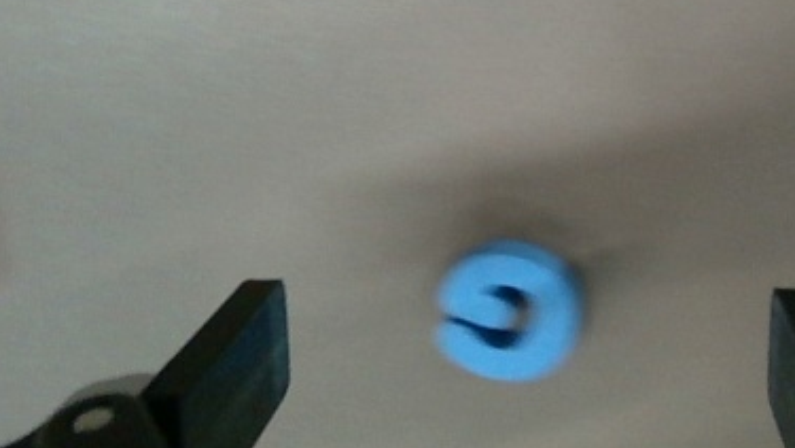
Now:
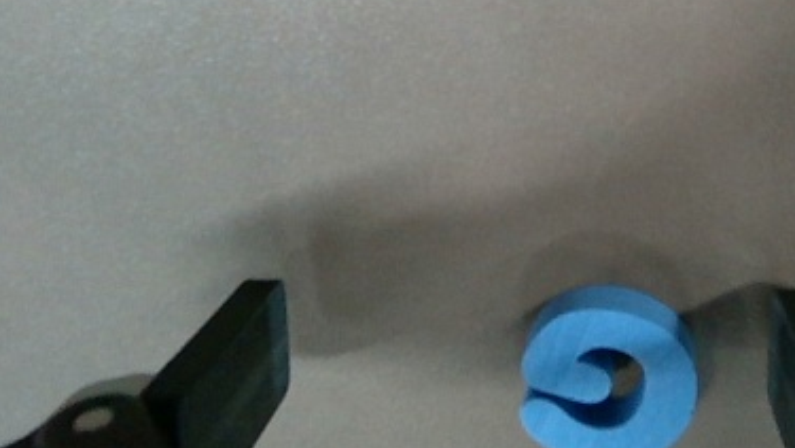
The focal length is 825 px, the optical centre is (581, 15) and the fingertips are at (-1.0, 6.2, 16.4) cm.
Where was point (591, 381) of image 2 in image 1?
[495, 311]
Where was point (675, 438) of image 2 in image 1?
[559, 362]
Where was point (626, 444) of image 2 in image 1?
[519, 363]
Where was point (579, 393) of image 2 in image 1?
[484, 320]
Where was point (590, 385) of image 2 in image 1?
[494, 314]
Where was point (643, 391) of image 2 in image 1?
[536, 323]
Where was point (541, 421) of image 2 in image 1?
[450, 339]
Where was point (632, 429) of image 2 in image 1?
[525, 352]
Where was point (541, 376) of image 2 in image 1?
[452, 304]
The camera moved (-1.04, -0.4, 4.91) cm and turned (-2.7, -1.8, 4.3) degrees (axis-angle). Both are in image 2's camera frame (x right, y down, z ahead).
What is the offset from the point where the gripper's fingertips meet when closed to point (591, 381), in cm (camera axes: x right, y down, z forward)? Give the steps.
Same point in image 1: (495, 311)
Lens distortion: small
With the camera's turn undone = (495, 311) rotated by (2.7, 1.8, -4.3) degrees = (543, 272)
Disparity in y = 272 - 381 = -109 px
Pixels from centre = 272 - 15 = 257 px
Depth = (focal length · move down - pixels from centre · move ahead) / disparity = (825 · (-0.4) - 257 · 4.91) / (-109) = (-330 - 1261.87) / (-109) = -1591.87 / (-109) = 14.6 cm
Right of the camera = (x - centre x) · depth / focal length = (591 - 581) · 14.6 / 825 = 0.2 cm
Down from the camera = (y - centre y) · depth / focal length = (381 - 15) · 14.6 / 825 = 6.5 cm
Offset = (right, down, depth) - fingertips = (0.2, 6.5, 14.6) - (-1.0, 6.2, 16.4) = (1.2, 0.3, -1.8) cm
Between the fingers? yes
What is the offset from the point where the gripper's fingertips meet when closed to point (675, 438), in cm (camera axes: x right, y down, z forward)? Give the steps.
Same point in image 1: (559, 362)
Lens distortion: small
With the camera's turn undone = (559, 362) rotated by (2.7, 1.8, -4.3) degrees = (609, 317)
Disparity in y = 317 - 438 = -121 px
Pixels from centre = 317 - 15 = 302 px
Depth = (focal length · move down - pixels from centre · move ahead) / disparity = (825 · (-0.4) - 302 · 4.91) / (-121) = (-330 - 1482.82) / (-121) = -1812.82 / (-121) = 15.0 cm
Right of the camera = (x - centre x) · depth / focal length = (675 - 581) · 15.0 / 825 = 1.7 cm
Down from the camera = (y - centre y) · depth / focal length = (438 - 15) · 15.0 / 825 = 7.7 cm
Offset = (right, down, depth) - fingertips = (1.7, 7.7, 15.0) - (-1.0, 6.2, 16.4) = (2.7, 1.5, -1.4) cm
Between the fingers? maybe
